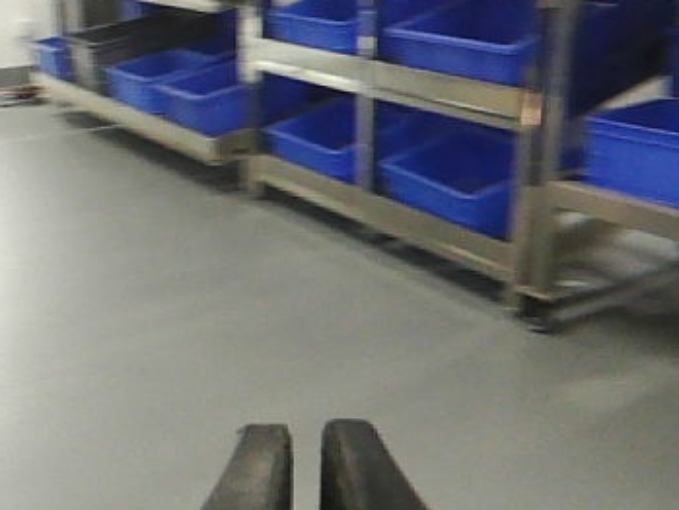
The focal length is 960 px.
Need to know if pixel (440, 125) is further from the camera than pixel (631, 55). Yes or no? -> yes
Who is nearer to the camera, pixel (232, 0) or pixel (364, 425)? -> pixel (364, 425)
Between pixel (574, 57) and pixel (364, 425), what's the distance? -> 2.24 metres
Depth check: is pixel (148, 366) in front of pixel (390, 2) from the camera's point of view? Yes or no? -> yes
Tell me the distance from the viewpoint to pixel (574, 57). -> 2.24 metres
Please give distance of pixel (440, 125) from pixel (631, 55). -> 0.66 metres
